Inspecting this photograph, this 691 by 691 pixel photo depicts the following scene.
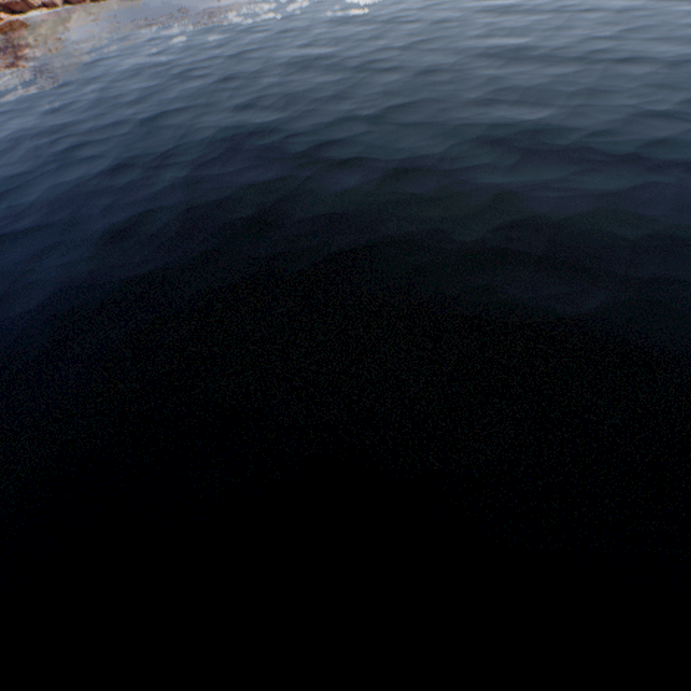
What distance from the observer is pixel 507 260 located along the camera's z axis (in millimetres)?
21325

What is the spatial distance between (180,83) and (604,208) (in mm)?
42175

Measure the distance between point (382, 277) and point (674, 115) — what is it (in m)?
25.0

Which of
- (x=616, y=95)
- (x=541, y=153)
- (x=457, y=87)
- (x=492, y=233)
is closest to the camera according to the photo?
(x=492, y=233)

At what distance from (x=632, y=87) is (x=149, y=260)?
3659 centimetres

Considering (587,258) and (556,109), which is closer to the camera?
(587,258)

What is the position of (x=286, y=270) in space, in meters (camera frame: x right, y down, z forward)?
(-2.80, -3.59, 21.89)

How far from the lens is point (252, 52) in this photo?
51968mm

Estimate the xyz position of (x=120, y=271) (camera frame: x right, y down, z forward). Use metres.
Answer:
(-11.26, -3.70, 22.70)

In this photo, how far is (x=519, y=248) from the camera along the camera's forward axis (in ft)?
71.7

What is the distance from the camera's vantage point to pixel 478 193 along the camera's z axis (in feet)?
83.8

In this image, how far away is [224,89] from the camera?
140 feet

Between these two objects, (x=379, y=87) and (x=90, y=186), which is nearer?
(x=90, y=186)

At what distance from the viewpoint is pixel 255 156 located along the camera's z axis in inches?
1227

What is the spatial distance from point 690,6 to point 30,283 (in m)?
68.4

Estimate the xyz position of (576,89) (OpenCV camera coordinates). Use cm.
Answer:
(1765, -1965, 3527)

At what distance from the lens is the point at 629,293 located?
63.2 feet

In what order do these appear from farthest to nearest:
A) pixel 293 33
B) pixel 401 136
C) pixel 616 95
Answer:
pixel 293 33 → pixel 616 95 → pixel 401 136

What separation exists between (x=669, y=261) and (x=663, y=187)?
673 cm

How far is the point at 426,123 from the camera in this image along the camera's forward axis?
108 ft

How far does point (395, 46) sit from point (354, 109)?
18916 millimetres

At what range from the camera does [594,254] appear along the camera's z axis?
69.5ft

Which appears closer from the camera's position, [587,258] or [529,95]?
[587,258]
